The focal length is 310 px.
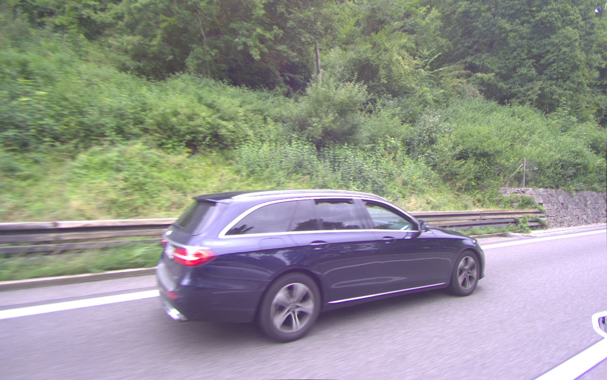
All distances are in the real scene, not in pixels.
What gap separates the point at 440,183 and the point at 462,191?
1172 mm

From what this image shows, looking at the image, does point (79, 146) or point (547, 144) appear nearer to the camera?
point (79, 146)

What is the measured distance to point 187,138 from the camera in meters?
10.5

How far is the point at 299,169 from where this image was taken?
1149 centimetres

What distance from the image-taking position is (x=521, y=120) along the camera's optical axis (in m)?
19.8

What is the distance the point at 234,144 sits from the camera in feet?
37.7

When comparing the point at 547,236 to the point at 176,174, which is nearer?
the point at 176,174

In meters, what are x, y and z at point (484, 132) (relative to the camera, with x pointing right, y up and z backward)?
(8.65, 2.78, -15.04)

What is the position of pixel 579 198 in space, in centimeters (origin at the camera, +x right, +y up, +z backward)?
(1451, -33, -1647)

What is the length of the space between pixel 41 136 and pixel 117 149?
201 cm

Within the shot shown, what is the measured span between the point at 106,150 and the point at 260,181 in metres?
4.33

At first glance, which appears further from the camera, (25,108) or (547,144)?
(547,144)

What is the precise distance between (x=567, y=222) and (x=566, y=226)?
162cm

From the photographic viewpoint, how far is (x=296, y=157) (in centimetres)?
1173

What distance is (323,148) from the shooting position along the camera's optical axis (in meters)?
12.9

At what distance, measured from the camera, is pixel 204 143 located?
11.5 metres

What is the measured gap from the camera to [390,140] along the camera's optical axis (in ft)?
49.6

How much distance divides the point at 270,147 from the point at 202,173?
317 centimetres

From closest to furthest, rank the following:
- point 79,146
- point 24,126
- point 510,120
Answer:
point 24,126 < point 79,146 < point 510,120

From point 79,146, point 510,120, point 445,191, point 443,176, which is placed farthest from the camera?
point 510,120

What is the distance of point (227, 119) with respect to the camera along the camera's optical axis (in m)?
11.6

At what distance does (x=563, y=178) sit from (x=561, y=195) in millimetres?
1494

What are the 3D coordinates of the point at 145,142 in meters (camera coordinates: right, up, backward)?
(-4.83, 1.44, -9.38)
